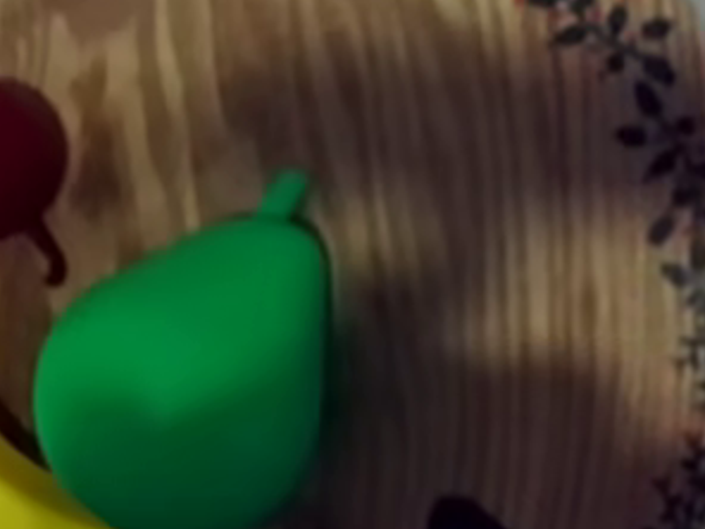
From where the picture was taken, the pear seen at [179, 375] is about 7 in away.
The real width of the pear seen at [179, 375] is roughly 3 in.
